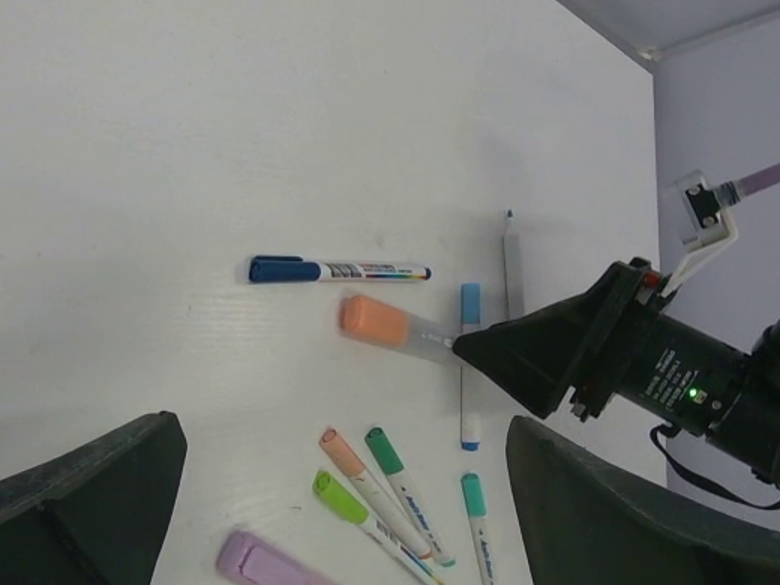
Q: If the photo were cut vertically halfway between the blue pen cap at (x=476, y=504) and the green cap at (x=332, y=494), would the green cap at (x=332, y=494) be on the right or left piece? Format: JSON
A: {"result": "left"}
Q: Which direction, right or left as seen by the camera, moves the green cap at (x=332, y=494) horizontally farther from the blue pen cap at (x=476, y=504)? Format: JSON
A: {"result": "left"}
